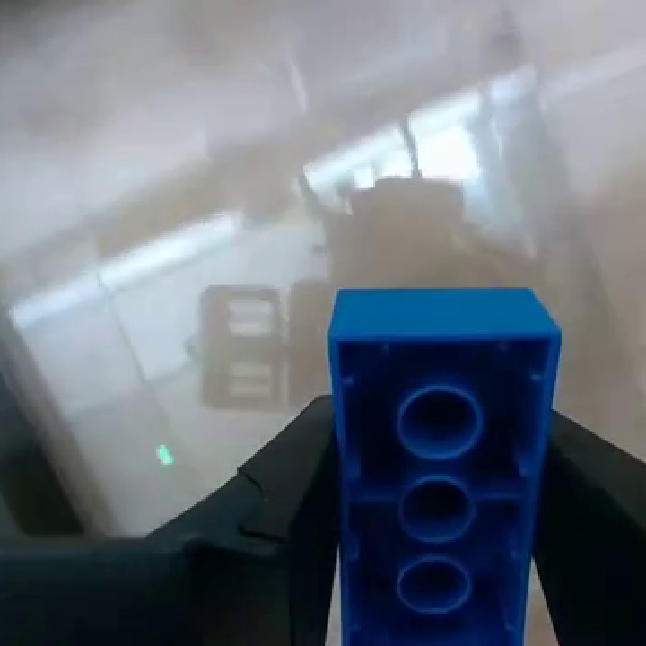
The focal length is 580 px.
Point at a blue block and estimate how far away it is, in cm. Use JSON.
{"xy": [444, 352], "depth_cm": 8.0}
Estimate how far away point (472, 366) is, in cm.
8.0
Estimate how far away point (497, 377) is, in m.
0.08
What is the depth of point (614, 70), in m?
0.13
